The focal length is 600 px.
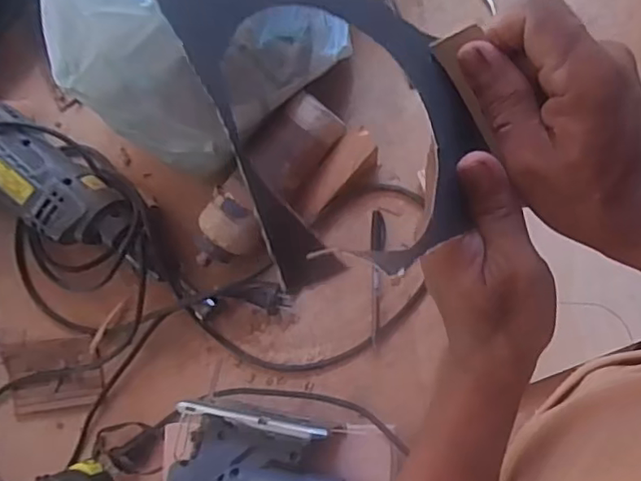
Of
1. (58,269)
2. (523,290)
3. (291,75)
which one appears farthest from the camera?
(58,269)

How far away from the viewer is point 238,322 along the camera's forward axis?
2.276 ft

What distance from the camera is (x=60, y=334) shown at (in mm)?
768

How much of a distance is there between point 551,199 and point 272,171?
39.0 cm

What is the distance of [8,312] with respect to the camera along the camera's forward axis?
79.2 cm

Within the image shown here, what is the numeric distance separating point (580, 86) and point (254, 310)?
49.3cm

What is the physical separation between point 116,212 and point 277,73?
0.821 ft

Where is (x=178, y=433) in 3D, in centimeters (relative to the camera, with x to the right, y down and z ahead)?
(-13.4, 19.4, 62.1)

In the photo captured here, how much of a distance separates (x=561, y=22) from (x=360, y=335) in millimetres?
448

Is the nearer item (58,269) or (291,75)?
(291,75)

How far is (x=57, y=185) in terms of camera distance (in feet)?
2.307

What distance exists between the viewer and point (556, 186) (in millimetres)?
267

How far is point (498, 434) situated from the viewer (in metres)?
0.299

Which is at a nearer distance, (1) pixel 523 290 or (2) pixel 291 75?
(1) pixel 523 290

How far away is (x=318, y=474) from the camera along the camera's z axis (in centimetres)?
57.0

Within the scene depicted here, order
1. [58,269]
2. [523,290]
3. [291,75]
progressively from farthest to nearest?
1. [58,269]
2. [291,75]
3. [523,290]

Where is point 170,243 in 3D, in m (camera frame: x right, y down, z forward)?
(-0.163, 0.009, 0.754)

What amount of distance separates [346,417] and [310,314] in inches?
4.66

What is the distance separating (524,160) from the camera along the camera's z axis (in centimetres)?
27.2

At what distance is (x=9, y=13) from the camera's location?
772 mm

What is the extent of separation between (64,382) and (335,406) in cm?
32.1

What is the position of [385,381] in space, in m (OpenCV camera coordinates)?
(0.071, 0.151, 0.628)
